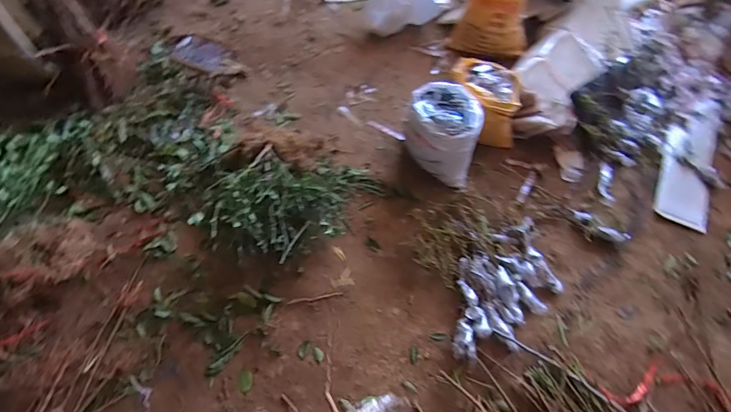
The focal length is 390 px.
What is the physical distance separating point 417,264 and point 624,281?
715 millimetres

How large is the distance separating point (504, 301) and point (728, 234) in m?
0.946

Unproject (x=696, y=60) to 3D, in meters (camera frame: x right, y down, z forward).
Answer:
(1.533, -0.673, 1.767)

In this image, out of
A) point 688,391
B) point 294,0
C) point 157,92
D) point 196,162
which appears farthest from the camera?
point 294,0

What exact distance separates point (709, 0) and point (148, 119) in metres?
2.668

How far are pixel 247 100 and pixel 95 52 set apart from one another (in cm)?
61.9

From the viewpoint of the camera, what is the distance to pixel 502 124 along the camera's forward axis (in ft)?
5.129

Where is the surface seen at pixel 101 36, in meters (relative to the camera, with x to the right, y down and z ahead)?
(-1.125, -0.721, 1.755)

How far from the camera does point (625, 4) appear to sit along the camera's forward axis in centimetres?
195.3

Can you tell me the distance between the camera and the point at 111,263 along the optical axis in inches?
57.73

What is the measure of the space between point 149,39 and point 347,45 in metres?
1.011

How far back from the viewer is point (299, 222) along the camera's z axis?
1.422 meters

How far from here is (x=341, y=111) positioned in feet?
5.896

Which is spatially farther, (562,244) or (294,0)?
(294,0)

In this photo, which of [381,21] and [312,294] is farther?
[381,21]

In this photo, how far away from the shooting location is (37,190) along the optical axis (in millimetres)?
1569

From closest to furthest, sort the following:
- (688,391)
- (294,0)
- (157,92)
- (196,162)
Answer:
(688,391) < (196,162) < (157,92) < (294,0)

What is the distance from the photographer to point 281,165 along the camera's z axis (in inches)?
54.21

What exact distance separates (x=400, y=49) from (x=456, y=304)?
1.301 metres

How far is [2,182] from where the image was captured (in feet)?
4.871

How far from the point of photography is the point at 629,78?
169.7cm

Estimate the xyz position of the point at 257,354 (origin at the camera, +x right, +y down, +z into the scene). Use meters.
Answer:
(-0.359, 0.498, 1.318)
